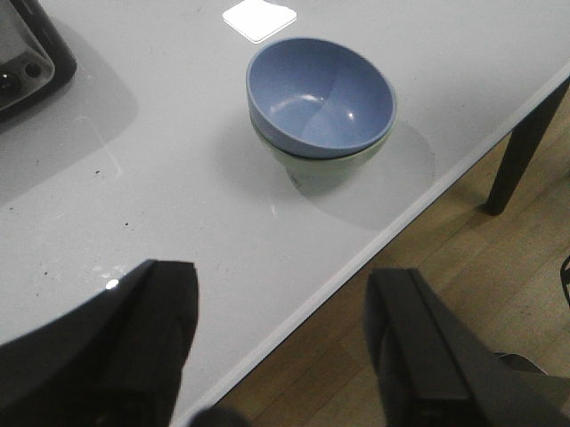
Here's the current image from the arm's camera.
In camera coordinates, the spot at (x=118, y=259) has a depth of 0.388 m.
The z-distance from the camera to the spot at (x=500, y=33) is 0.510 m.
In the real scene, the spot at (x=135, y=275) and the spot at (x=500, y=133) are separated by 0.421 m, point to point.
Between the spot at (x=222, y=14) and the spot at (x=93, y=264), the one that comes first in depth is the spot at (x=93, y=264).
